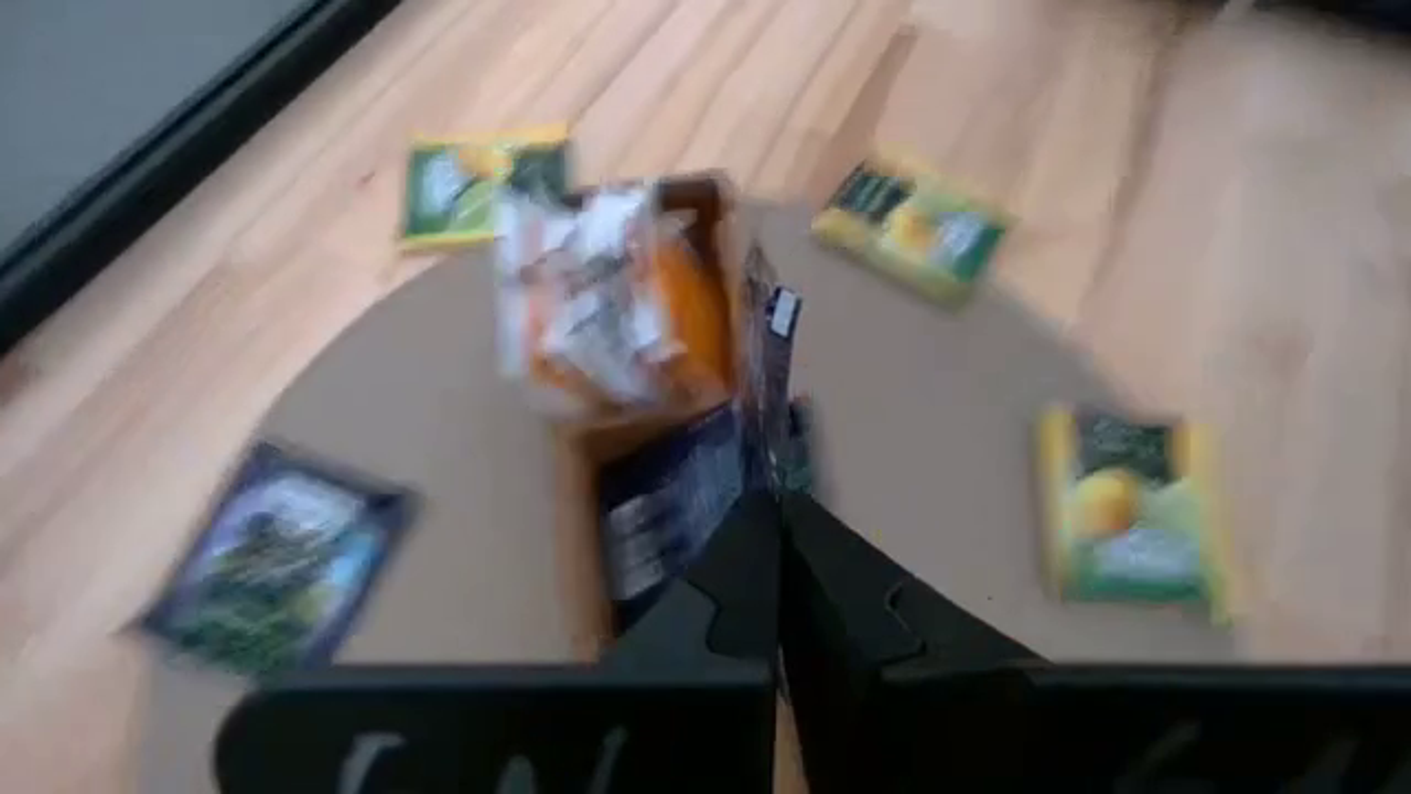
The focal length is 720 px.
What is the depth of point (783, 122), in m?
0.36
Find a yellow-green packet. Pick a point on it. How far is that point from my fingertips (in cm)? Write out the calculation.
Where the fingertips would meet: at (777, 528), depth ≈ 11.0 cm
Yellow-green packet: at (457, 168), depth ≈ 33.1 cm
Ahead = object depth − fingertip depth = 33.1 − 11.0 = 22.1 cm
Right of the fingertips ≈ -12.8 cm
Down from the fingertips ≈ -12.8 cm
Distance = √(ahead² + right² + down²) = √(22.1² + (-12.8)² + (-12.8)²) = 28.6 cm
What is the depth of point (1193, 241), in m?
0.34
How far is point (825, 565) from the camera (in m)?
0.08
